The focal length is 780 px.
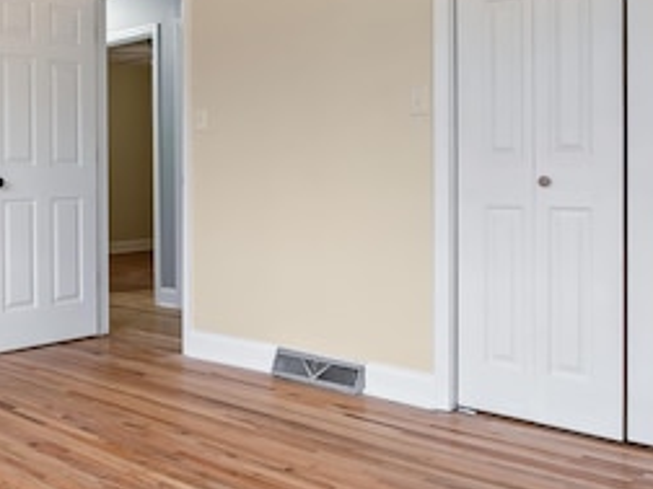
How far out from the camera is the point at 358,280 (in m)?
3.63

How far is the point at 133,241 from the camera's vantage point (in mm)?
9381

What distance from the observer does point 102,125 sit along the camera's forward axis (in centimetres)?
462

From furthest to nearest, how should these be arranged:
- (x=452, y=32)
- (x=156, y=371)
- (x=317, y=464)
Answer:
1. (x=156, y=371)
2. (x=452, y=32)
3. (x=317, y=464)

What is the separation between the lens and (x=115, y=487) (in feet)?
7.96

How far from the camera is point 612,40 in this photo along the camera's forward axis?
3.03 meters

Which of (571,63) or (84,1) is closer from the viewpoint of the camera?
(571,63)

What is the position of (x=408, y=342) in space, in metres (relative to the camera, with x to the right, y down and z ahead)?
(0.32, 0.41, 3.51)

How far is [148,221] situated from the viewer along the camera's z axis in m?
9.55

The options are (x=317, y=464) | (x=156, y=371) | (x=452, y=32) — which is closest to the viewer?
(x=317, y=464)

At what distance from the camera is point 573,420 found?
3.24 m

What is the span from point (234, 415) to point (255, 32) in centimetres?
188

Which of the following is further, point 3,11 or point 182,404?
point 3,11

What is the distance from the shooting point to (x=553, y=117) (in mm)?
3176

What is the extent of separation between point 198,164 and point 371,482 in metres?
2.12

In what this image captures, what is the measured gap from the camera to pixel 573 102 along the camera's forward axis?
313cm

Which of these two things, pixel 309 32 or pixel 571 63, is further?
pixel 309 32

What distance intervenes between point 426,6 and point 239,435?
190cm

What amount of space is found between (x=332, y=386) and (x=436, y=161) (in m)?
1.12

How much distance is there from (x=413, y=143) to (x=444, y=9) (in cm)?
56

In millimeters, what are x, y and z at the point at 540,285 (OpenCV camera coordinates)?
(786, 147, 3261)

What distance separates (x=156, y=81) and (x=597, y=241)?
3.94 metres

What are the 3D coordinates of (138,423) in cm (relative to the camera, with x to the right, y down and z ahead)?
(-76, 71, 308)
